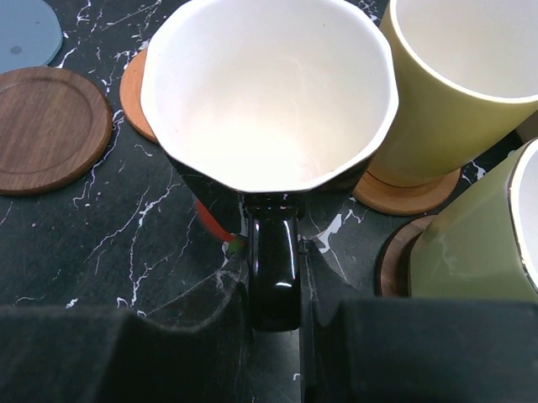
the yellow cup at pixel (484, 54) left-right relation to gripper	right
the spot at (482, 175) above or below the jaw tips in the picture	above
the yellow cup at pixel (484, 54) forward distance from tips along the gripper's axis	9.0 centimeters
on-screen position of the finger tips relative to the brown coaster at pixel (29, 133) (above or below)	below
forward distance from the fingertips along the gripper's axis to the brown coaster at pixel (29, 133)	9.3 centimeters
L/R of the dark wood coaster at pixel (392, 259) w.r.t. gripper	right
